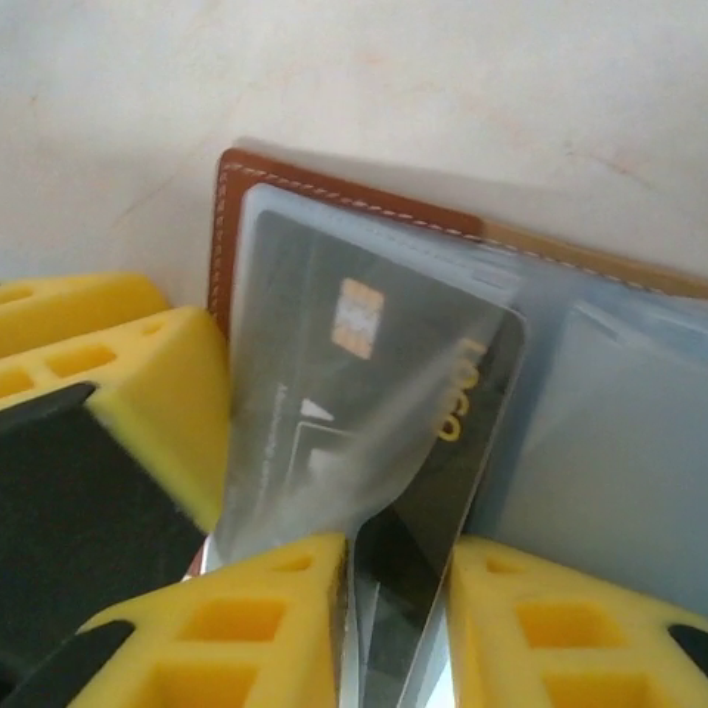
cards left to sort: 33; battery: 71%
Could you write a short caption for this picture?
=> A yellow robotic gripper handles a dark card in the clear sleeve of a brown card holder.
Seen from my wrist camera, is the dark credit card seen at <319, 428> above or below my line, and how far? Use a full sentence.
=> In the tool frame, the up-or-down offset from the tool line to the dark credit card seen at <319, 428> is 14 millimeters up.
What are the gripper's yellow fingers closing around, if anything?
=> They are closing around a dark bank card that is partly inside a clear plastic sleeve.
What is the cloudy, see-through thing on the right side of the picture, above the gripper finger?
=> It is an empty-looking clear plastic sleeve of the card holder.
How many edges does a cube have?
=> 12 edges
how far till the fingertips are even with the dark credit card seen at <319, 428>
Use a full sentence.
=> The approach-axis offset between the TCP and the dark credit card seen at <319, 428> is 18 millimeters.
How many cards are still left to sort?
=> There are 33 cards left to sort.
